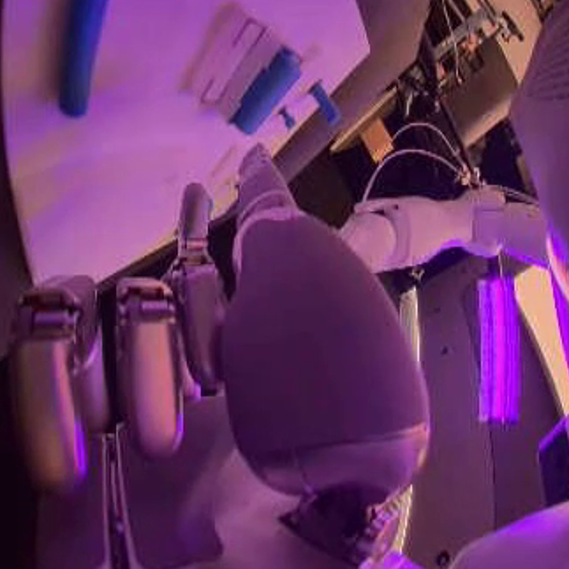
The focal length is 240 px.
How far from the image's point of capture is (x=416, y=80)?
62.2 cm

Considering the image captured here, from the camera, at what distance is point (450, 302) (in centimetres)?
226.6

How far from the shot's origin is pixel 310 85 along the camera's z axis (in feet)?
0.804

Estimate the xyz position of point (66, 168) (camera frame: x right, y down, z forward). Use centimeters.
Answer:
(-12.7, -5.4, 9.3)

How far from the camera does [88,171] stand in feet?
0.368

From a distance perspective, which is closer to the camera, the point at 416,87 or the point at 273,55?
the point at 273,55

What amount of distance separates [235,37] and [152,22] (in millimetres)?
49

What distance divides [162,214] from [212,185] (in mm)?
77

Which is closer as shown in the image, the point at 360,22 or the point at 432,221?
the point at 360,22

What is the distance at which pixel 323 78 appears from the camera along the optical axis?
0.251m

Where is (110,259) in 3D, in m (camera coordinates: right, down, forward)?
(-0.217, -0.021, 0.245)

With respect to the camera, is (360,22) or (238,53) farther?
(360,22)

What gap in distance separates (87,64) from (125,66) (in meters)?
0.037

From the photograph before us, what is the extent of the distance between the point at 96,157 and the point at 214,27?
0.098 metres

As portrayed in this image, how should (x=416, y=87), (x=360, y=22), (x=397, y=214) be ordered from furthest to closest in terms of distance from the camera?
(x=416, y=87)
(x=397, y=214)
(x=360, y=22)

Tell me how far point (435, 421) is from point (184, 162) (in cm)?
215.7

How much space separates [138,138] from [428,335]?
271.7 centimetres

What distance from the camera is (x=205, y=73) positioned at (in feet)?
0.386

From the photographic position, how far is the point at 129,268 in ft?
1.063

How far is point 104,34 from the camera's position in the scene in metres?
0.057

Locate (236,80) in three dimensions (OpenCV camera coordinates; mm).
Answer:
(-28, -111, 135)

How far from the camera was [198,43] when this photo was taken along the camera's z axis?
0.100 m

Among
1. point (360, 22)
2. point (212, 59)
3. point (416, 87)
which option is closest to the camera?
point (212, 59)
